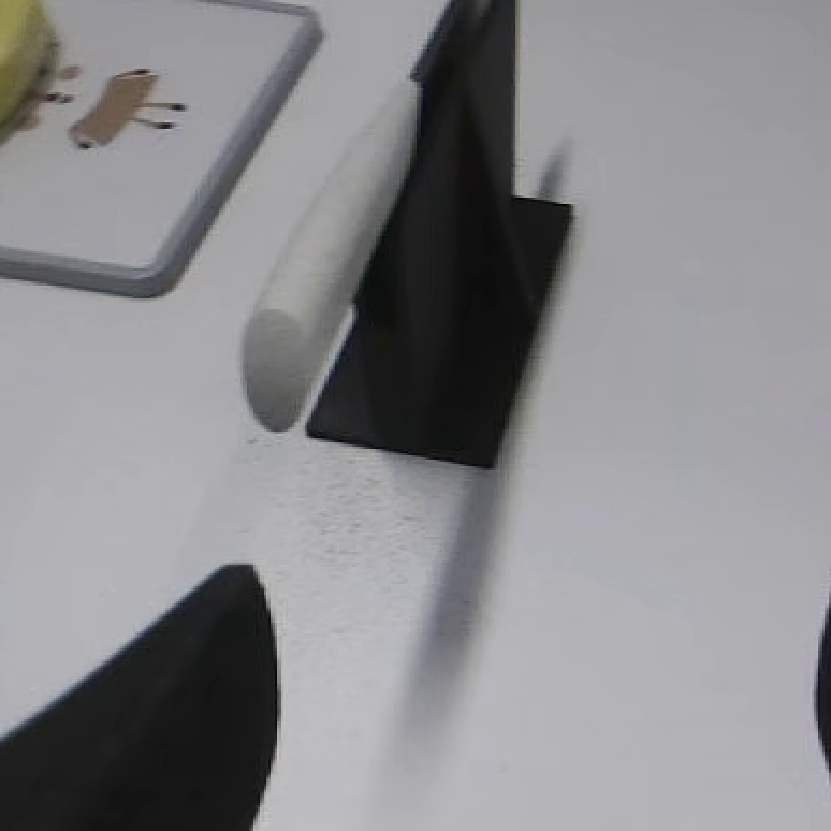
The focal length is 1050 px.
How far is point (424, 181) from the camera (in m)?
0.343
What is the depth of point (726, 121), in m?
0.551
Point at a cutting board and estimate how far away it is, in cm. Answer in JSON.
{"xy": [97, 190], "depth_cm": 49.2}
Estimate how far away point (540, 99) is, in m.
0.558
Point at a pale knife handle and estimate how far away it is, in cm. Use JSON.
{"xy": [312, 286], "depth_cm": 26.9}
